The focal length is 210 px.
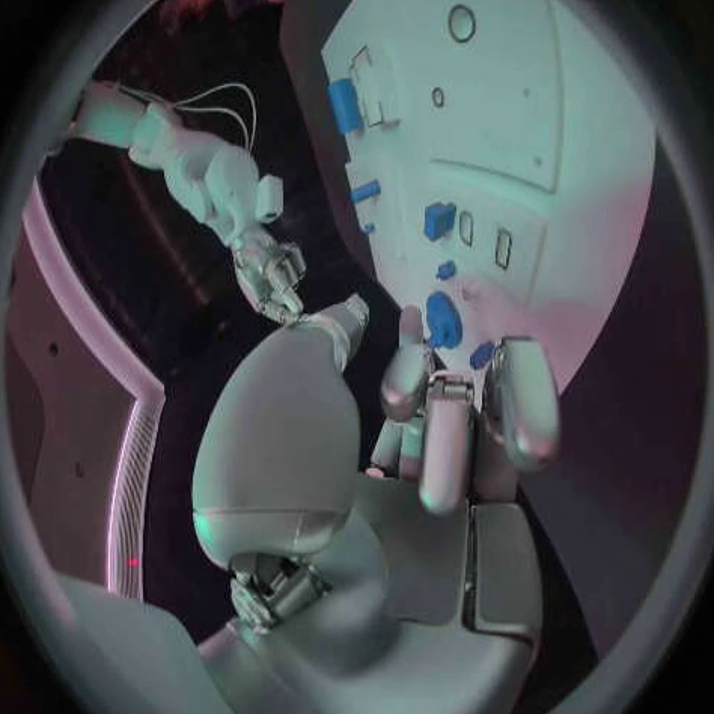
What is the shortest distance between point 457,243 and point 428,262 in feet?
0.18

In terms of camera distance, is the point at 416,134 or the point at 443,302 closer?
the point at 416,134

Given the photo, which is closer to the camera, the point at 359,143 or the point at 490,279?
the point at 490,279

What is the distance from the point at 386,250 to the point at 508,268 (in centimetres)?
20.0

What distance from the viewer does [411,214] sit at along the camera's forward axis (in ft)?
0.62

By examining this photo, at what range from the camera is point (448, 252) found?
0.17 meters

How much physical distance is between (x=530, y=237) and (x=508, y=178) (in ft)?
0.10

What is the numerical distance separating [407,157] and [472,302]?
123 millimetres

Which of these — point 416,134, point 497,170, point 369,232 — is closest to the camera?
point 497,170

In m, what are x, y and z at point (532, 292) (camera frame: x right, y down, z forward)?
(0.115, -0.034, 0.102)

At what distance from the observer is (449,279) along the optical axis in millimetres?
184

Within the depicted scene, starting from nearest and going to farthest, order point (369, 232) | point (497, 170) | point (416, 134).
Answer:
1. point (497, 170)
2. point (416, 134)
3. point (369, 232)

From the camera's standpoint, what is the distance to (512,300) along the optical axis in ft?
0.39

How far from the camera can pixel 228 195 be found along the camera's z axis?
24.6 centimetres

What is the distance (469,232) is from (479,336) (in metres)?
0.08

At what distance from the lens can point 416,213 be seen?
7.14 inches

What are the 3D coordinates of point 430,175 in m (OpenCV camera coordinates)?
(0.060, -0.121, 0.139)

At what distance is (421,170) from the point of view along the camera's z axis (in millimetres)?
145

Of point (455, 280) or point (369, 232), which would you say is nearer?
point (455, 280)

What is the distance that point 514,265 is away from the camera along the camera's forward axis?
0.11 m

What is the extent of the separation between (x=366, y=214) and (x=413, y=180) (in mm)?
139

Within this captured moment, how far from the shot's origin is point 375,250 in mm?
324

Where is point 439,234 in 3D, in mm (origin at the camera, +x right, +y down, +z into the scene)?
(65, -78, 144)
